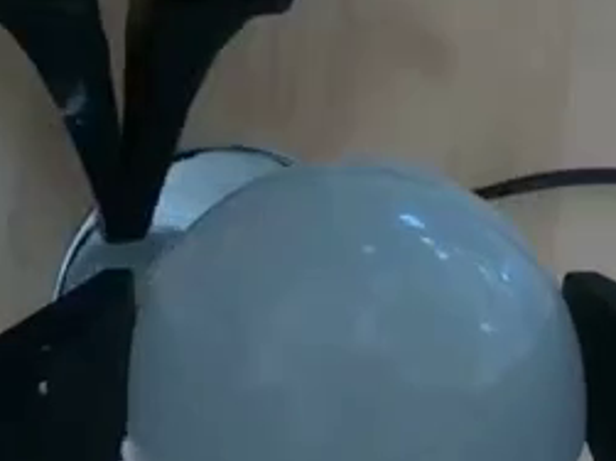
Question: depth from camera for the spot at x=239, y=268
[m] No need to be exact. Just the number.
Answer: 0.10

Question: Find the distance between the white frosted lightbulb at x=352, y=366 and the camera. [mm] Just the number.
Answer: 95

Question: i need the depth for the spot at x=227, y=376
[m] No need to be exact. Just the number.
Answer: 0.10

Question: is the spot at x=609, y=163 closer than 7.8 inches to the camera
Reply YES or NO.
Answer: NO

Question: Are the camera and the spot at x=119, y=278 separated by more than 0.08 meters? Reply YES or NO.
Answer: YES

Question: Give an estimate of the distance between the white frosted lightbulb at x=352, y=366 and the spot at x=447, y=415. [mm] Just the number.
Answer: 12

